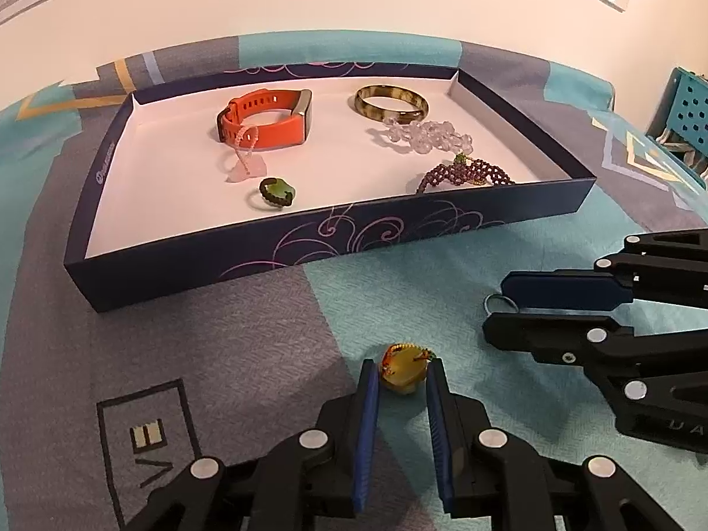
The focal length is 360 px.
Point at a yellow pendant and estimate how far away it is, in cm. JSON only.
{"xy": [404, 364], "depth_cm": 12.5}
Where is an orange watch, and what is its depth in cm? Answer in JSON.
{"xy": [287, 132], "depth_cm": 19.8}
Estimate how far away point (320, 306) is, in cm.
14.5
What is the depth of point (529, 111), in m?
0.341
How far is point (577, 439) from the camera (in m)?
0.125
